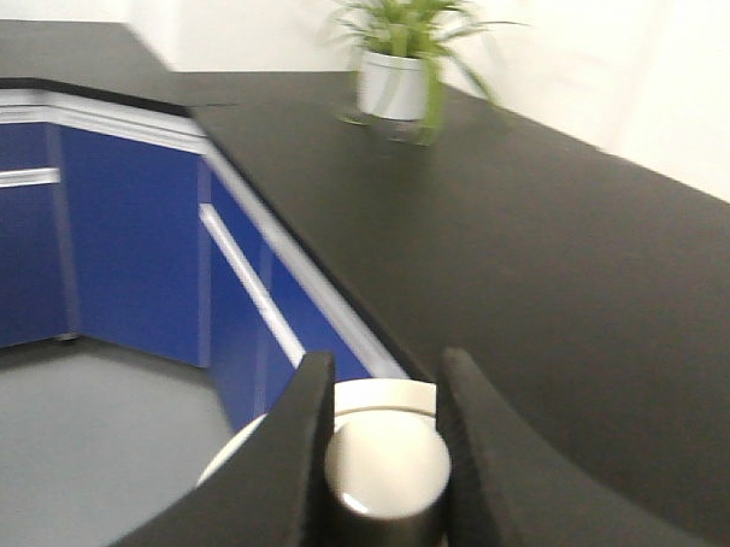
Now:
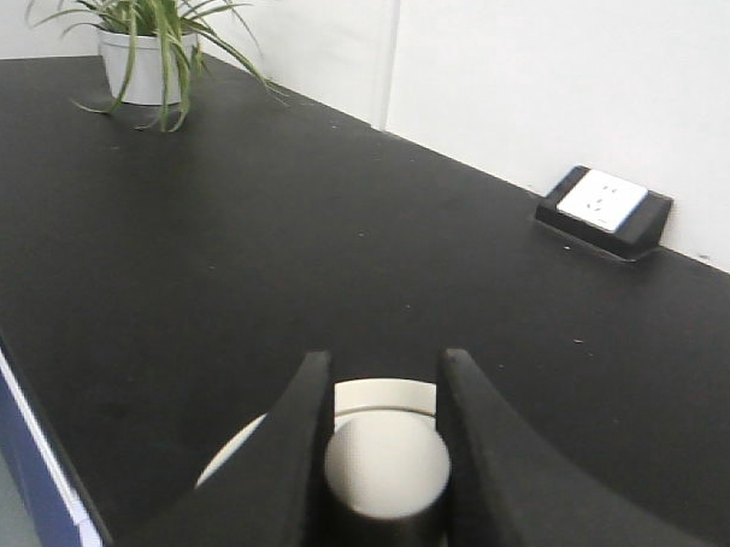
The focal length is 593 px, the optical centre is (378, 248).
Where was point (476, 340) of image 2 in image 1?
out of view
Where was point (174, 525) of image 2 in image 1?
on the gripper
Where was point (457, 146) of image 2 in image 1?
[705, 176]
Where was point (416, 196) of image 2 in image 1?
[675, 224]
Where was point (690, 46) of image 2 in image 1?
out of view
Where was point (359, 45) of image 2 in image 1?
[600, 71]
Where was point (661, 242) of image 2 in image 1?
out of view
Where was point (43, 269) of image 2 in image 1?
[371, 257]
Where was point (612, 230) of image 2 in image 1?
out of view
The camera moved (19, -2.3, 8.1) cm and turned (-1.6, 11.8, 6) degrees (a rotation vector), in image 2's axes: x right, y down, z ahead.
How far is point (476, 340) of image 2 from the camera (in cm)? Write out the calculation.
In image 1: out of view, so can't triangulate
Depth by eye ≈ 58.6 cm
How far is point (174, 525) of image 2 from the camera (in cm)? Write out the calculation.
In image 1: it moves with the camera, so can't triangulate
Depth by eye ≈ 6.4 cm
